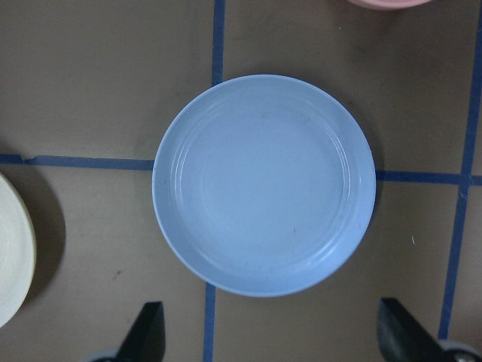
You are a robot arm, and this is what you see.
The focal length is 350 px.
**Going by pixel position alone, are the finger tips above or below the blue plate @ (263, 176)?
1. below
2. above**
1

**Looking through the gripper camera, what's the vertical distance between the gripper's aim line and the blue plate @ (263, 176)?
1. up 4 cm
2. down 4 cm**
1

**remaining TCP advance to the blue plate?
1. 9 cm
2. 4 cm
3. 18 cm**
3

